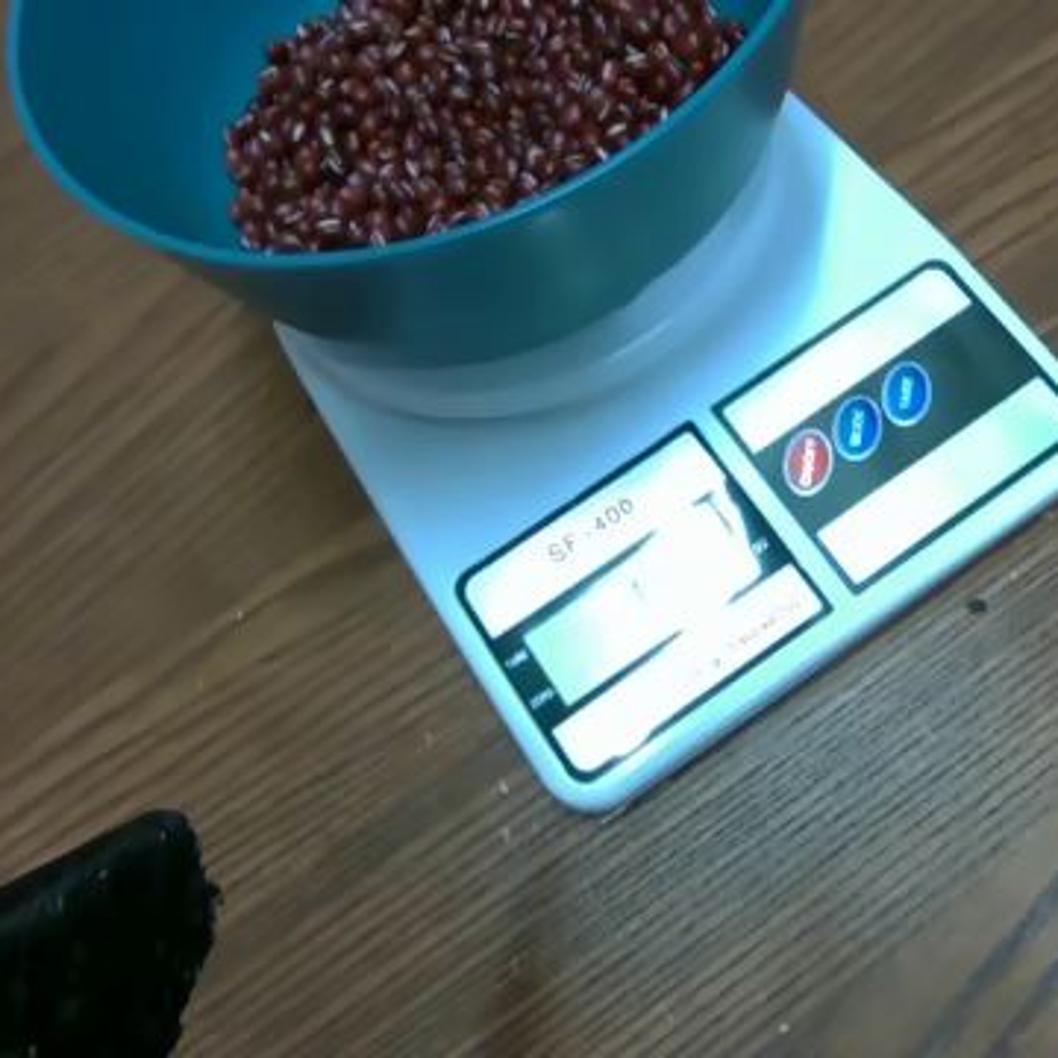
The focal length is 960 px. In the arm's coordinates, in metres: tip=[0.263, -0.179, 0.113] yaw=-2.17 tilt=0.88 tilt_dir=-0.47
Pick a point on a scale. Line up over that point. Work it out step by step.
Scale: pixel (677, 495)
Going straight down, the gripper lands at: (756, 910)
Error right in the image ≈ -0.014 m
Error up in the image ≈ 0.090 m
Image right, in the arm's axes = (cos(yaw), sin(yaw)) = (cos(-2.17), sin(-2.17)) = (-0.564, -0.826)
Image up, in the arm's axes = (-sin(yaw), cos(yaw)) = (0.826, -0.564)
Move = error right × image right + error up × image up = -0.014 × (-0.564, -0.826) + 0.090 × (0.826, -0.564) = (0.082, -0.039) m
Goal = tip + move = (0.263, -0.179) + (0.082, -0.039) = (0.345, -0.218) m
Length of the move = √(0.082² + (-0.039)²) = 0.091 m
Already lined up (within 0.02 m)? 0.091 ≥ 0.02, so no
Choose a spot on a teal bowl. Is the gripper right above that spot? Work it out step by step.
Teal bowl: pixel (133, 72)
Going straight down, the gripper lands at: (756, 910)
Error right in the image ≈ -0.132 m
Error up in the image ≈ 0.177 m
Image right, in the arm's axes = (cos(yaw), sin(yaw)) = (cos(-2.17), sin(-2.17)) = (-0.564, -0.826)
Image up, in the arm's axes = (-sin(yaw), cos(yaw)) = (0.826, -0.564)
Move = error right × image right + error up × image up = -0.132 × (-0.564, -0.826) + 0.177 × (0.826, -0.564) = (0.221, 0.009) m
Goal = tip + move = (0.263, -0.179) + (0.221, 0.009) = (0.484, -0.170) m
Length of the move = √(0.221² + 0.009²) = 0.221 m
Lined up (within 0.02 m)? 0.221 ≥ 0.02, so no
